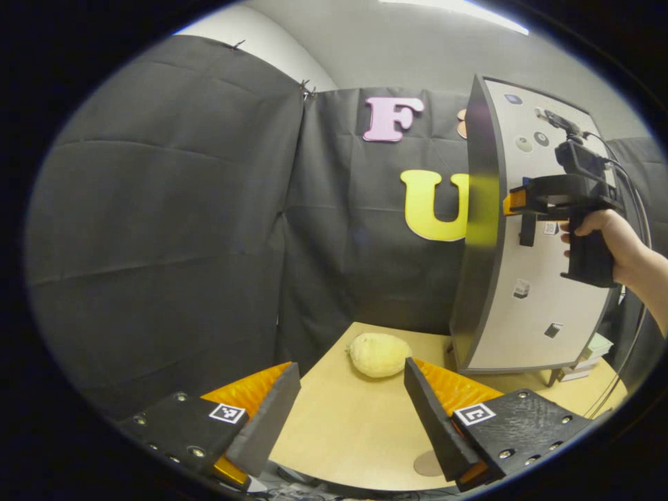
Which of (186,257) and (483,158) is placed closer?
(483,158)

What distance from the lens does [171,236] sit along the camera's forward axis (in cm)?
57.6

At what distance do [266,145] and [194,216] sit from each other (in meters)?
0.488

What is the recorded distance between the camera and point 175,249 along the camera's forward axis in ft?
1.938

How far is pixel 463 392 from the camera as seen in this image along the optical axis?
0.249 feet

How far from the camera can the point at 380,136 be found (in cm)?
90.2

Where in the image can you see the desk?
(355,425)

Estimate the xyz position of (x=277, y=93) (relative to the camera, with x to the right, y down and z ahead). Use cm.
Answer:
(-32.2, -92.7, 86.1)

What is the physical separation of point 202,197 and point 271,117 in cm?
56.2

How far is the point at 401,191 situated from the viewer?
2.763 ft

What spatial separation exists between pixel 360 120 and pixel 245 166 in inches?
24.43

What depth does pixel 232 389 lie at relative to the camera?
91mm

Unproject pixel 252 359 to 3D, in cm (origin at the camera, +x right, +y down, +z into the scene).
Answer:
(-36.7, 53.1, 81.5)

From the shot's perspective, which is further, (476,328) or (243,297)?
(243,297)

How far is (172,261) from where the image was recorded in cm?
58.2

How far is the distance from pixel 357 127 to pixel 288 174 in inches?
16.89

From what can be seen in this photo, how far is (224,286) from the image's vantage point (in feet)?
2.450
